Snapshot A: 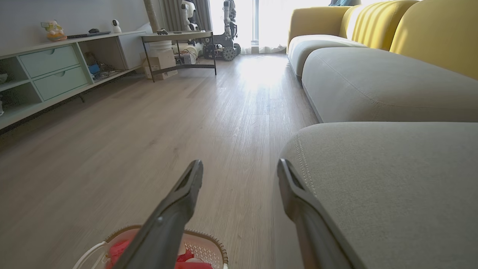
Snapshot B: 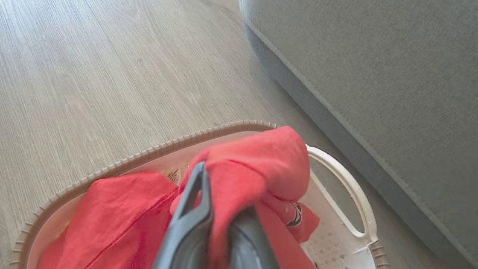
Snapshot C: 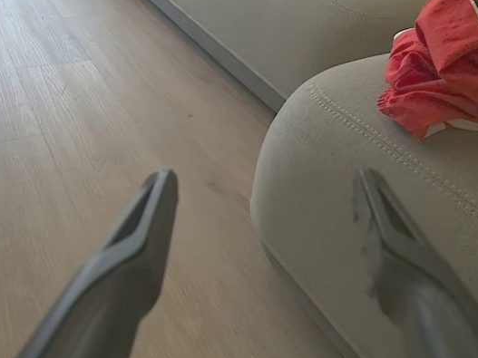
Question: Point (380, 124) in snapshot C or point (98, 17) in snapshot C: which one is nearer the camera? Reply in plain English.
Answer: Point (380, 124) in snapshot C is nearer the lens.

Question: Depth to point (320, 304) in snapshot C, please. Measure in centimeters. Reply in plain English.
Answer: That's 53.5 centimeters.

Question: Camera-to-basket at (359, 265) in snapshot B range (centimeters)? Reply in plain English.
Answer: Estimated at 29.3 centimeters.

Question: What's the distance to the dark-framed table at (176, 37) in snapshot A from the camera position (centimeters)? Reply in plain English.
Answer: About 202.9 centimeters from the camera.

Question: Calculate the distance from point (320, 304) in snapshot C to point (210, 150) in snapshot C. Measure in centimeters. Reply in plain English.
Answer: My estimate is 49.3 centimeters.

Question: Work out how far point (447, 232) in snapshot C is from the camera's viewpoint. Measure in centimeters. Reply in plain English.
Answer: That's 37.3 centimeters.

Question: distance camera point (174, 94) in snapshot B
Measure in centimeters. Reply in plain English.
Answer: Maybe 52.3 centimeters.

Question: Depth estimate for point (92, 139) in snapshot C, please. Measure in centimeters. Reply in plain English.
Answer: 94.0 centimeters from the camera.

